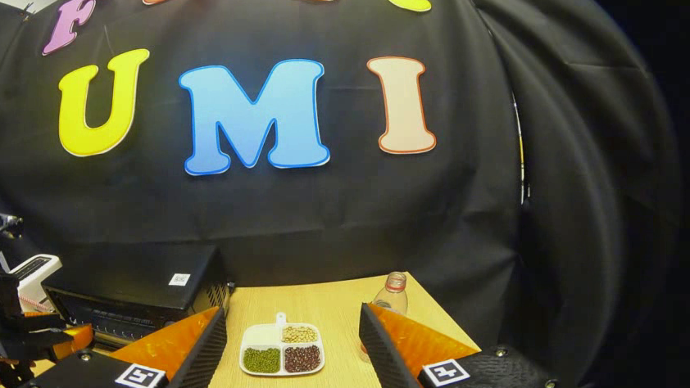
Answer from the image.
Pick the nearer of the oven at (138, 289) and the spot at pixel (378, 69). The oven at (138, 289)
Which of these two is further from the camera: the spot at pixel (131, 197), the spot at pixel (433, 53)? The spot at pixel (433, 53)
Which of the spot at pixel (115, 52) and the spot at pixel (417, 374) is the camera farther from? The spot at pixel (115, 52)
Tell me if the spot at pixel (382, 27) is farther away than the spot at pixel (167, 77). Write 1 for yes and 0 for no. 1
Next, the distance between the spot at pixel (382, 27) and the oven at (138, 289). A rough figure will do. 88 centimetres
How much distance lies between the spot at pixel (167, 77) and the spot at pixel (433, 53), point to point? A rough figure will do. 72 centimetres
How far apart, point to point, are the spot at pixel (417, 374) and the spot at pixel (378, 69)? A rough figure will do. 69 centimetres
